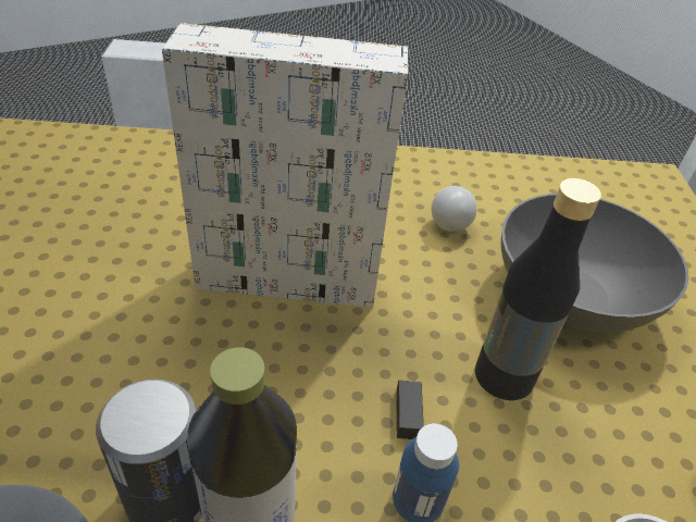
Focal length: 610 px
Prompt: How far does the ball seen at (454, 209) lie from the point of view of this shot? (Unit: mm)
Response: 736 mm

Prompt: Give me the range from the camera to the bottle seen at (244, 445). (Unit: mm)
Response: 356 mm

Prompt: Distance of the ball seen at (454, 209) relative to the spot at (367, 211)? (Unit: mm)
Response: 191 mm

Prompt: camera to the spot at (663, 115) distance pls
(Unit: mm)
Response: 2529 mm

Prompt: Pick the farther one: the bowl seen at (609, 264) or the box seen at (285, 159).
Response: the bowl

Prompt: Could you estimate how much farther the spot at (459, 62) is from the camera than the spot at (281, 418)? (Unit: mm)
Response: 2383 mm

